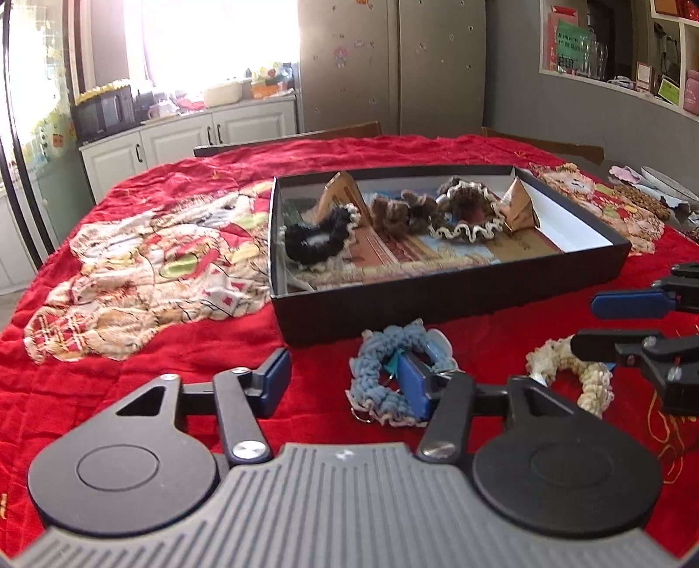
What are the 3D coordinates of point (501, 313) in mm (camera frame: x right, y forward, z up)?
(112, 216, -26)

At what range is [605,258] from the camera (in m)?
0.216

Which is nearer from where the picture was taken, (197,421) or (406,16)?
(197,421)

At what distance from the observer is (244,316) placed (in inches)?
8.91

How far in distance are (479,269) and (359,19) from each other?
140.7cm

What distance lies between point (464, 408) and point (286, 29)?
7.479 ft

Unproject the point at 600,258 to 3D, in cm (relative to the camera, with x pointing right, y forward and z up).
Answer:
(21.5, 21.4, 1.6)

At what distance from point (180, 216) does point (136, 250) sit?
82 mm

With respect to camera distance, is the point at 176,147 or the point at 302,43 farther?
the point at 176,147

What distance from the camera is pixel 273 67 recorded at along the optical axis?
157.8cm

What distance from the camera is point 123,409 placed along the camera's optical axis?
68 millimetres

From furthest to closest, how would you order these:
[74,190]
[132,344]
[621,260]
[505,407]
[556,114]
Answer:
[74,190]
[556,114]
[621,260]
[132,344]
[505,407]

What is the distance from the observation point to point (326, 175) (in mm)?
358

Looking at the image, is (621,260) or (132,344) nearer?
(132,344)

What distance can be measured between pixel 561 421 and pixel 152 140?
2.000 metres

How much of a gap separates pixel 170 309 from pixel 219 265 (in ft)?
0.208

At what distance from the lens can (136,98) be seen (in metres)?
1.373

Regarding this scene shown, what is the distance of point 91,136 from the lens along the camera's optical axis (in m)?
1.375

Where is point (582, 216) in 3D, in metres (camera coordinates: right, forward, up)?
(0.257, 0.281, 0.066)

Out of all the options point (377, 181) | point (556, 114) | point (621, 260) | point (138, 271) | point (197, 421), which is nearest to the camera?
point (197, 421)

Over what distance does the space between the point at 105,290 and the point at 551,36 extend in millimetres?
1599

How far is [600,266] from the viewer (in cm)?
22.0

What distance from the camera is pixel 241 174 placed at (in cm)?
47.5
